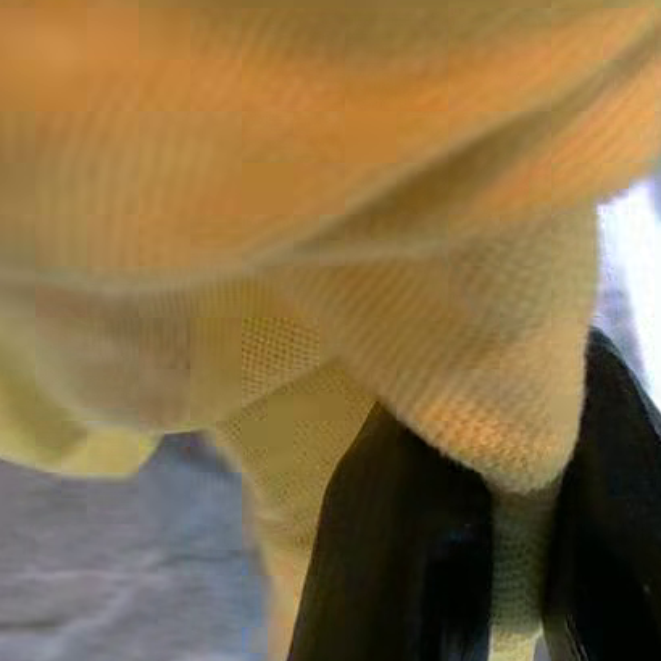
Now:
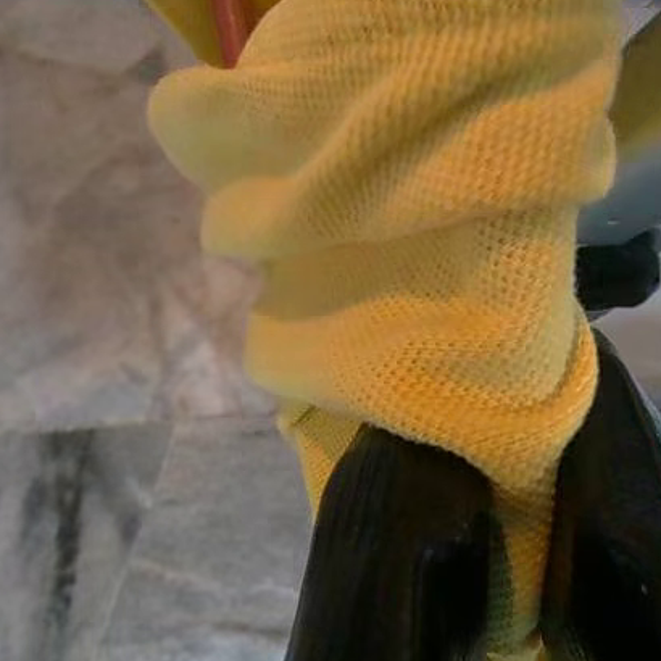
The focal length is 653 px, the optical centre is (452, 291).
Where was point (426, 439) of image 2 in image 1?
moved
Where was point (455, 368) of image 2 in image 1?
moved
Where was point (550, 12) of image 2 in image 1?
moved
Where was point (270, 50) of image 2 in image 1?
moved
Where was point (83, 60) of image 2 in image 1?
out of view
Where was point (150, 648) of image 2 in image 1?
out of view
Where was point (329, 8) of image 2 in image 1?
moved
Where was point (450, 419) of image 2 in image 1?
moved
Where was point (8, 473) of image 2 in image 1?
out of view
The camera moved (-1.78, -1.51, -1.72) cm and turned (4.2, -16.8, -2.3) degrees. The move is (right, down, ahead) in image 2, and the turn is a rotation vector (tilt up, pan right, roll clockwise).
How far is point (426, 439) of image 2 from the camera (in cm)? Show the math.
Same point in image 1: it moved, so can't triangulate
Depth by eye: about 6.2 cm
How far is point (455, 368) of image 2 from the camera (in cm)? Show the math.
Same point in image 1: it moved, so can't triangulate
Depth by eye: about 6.2 cm
